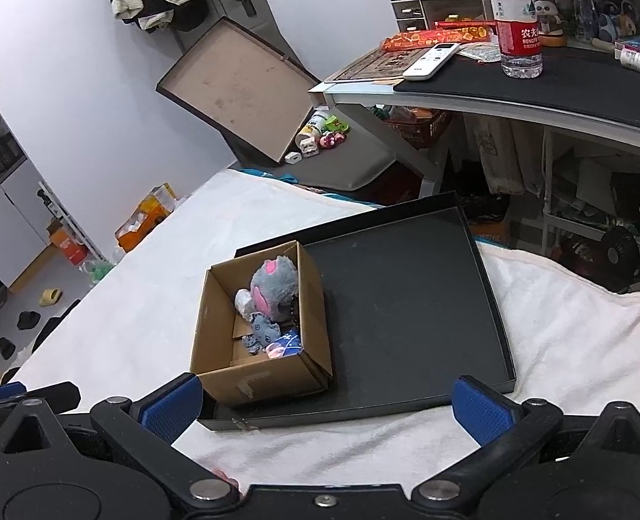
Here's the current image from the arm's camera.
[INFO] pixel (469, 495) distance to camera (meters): 0.051
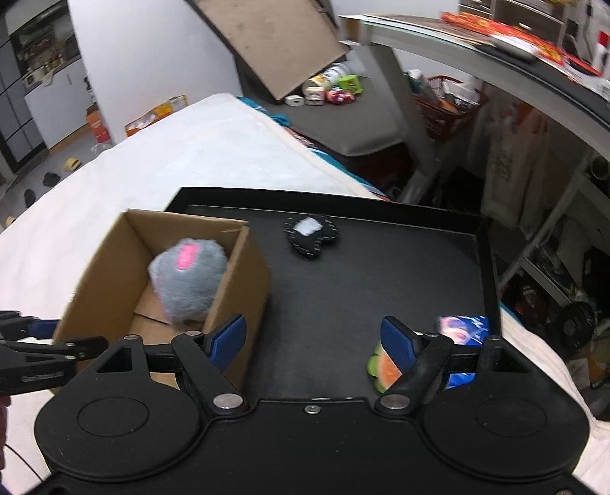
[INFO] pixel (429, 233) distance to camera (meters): 0.330
